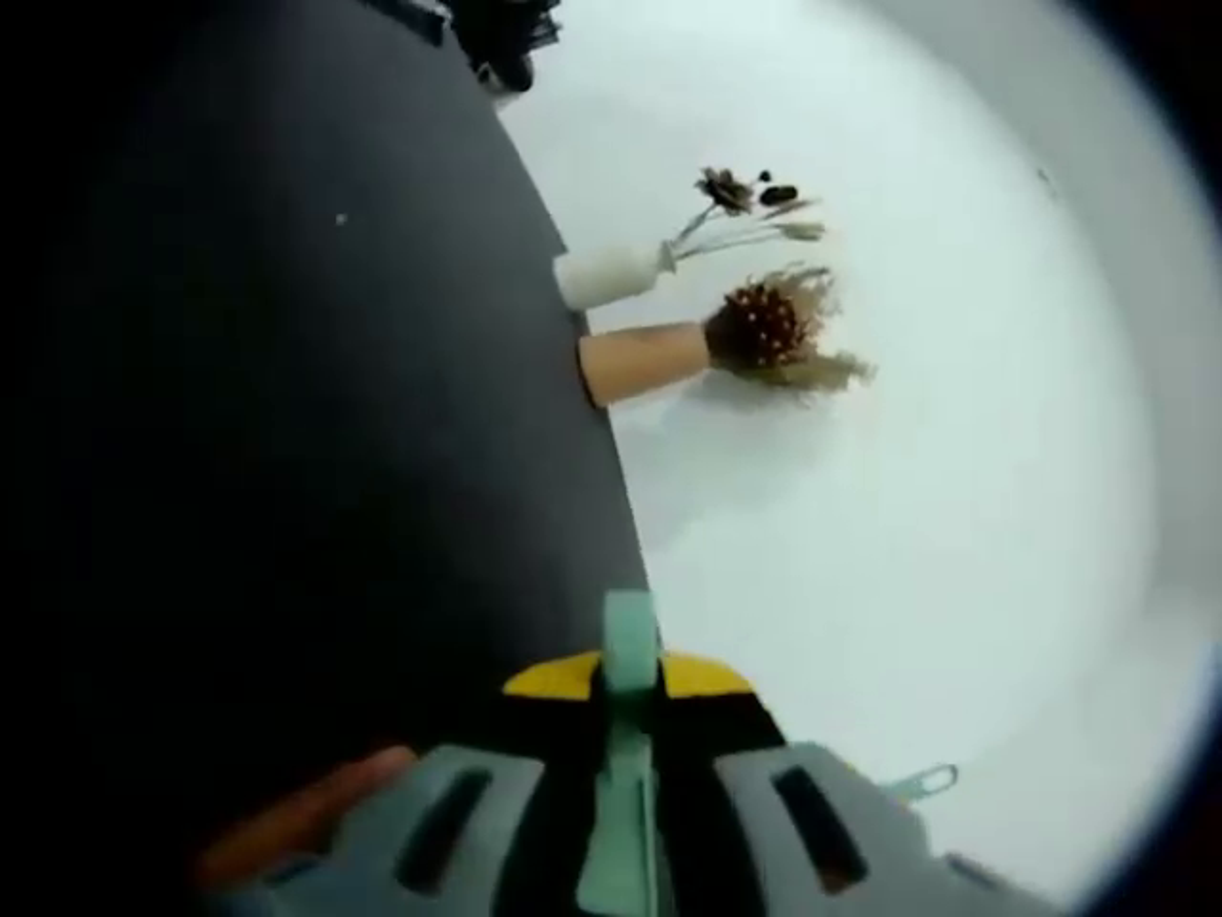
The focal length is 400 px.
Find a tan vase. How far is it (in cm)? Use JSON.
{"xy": [634, 362], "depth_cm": 42.8}
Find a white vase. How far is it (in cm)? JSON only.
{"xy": [604, 276], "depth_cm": 41.9}
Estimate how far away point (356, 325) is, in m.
0.092
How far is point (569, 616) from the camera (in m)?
0.213
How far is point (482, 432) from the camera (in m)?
0.167
